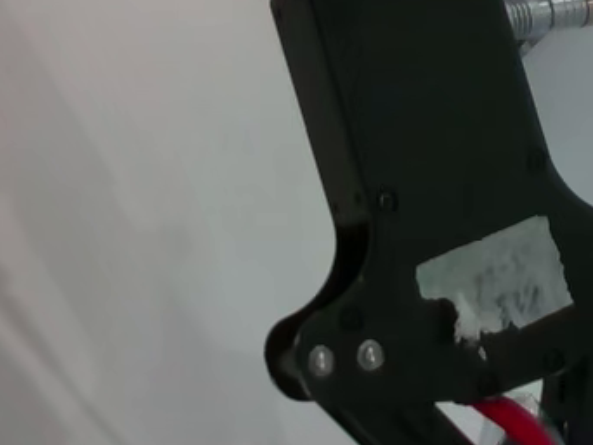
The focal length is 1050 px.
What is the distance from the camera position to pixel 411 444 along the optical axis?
7.95 inches

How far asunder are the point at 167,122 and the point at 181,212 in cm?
5.9

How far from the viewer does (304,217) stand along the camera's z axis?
0.504 meters

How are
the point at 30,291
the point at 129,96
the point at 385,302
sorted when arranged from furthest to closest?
1. the point at 129,96
2. the point at 30,291
3. the point at 385,302

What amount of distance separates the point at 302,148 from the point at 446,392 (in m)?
0.368

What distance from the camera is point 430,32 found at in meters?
0.202

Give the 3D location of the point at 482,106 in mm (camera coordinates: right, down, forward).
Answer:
(36, -23, 203)

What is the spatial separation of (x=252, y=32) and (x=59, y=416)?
0.356 metres

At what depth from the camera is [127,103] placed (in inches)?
17.78

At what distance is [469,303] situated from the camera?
0.657 ft

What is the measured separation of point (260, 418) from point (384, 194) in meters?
0.190

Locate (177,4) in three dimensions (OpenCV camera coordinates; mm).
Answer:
(-62, -116, 564)

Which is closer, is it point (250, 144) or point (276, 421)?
point (276, 421)

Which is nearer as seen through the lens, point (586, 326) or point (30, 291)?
point (586, 326)

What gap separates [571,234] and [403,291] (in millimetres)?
38

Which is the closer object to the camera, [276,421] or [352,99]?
[352,99]

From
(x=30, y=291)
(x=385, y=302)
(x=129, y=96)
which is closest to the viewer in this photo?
(x=385, y=302)

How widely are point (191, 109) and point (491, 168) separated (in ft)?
0.995

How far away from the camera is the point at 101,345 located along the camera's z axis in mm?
337

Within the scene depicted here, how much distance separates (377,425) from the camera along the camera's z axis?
19.8 cm

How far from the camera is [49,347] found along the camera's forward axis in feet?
1.053

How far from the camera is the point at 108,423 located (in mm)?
317

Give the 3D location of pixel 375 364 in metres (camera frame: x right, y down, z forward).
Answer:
(0.015, 0.026, 0.194)
